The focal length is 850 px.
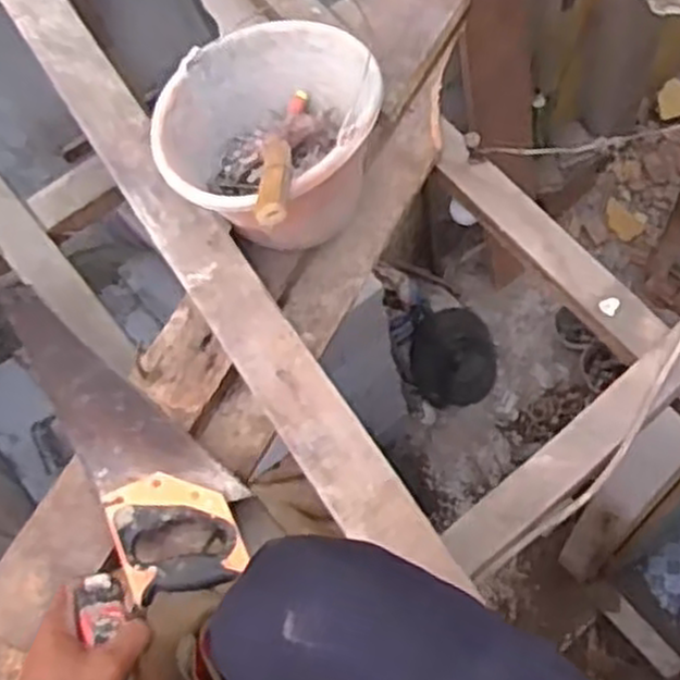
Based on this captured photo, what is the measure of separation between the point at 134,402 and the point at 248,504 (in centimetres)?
17.3

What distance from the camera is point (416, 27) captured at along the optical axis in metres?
1.123

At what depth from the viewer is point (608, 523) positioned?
2.601m

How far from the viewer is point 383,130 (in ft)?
3.594

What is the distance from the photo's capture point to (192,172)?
990mm

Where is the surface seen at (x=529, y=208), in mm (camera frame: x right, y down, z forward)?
(246, -171, 1081)

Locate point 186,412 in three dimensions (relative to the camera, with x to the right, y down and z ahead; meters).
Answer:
(-0.162, 0.080, 0.949)

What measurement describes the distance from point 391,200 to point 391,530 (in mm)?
469

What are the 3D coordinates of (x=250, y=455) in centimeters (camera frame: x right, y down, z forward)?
(-9.4, 12.6, 94.5)

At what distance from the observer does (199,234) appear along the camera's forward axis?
3.109 ft

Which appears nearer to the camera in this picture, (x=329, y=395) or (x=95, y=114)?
(x=329, y=395)

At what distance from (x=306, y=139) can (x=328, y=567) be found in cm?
60.4

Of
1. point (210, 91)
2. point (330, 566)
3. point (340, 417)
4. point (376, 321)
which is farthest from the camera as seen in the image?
point (376, 321)

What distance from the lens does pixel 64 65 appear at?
43.25 inches

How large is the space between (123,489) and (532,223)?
579mm

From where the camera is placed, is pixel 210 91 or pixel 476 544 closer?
pixel 476 544

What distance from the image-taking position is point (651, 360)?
3.011 ft

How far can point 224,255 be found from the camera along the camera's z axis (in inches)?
36.08

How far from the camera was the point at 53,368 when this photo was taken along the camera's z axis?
37.35 inches

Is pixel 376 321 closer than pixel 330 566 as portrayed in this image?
No

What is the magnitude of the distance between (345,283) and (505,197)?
0.247 metres

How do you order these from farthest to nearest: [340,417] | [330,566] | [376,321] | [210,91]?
[376,321] > [210,91] > [340,417] > [330,566]

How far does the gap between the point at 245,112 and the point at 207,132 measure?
0.055 meters
